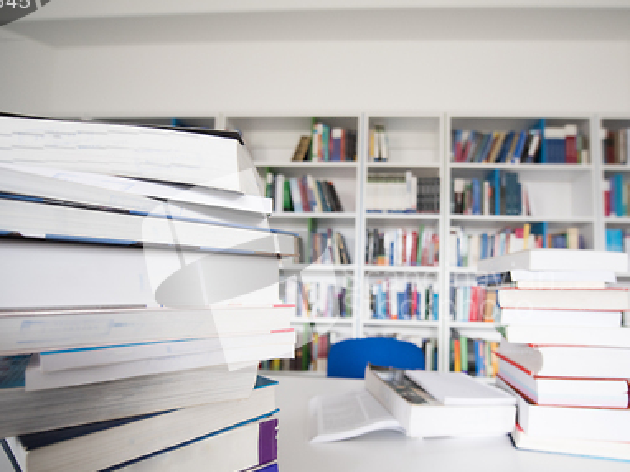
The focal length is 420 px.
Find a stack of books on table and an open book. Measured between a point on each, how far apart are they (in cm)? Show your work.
Stack of books on table: pixel (569, 354), depth ≈ 59.0 cm
Open book: pixel (413, 406), depth ≈ 61.1 cm
Difference in the image plane ≈ 22.9 cm
Depth difference = 61.1 - 59.0 = 2.1 cm
Distance = √(difference in the image plane² + depth difference²) = √(22.9² + 2.1²) = 23.0 cm
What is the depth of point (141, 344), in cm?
38.0
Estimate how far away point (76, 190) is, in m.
0.370
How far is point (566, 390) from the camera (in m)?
0.596
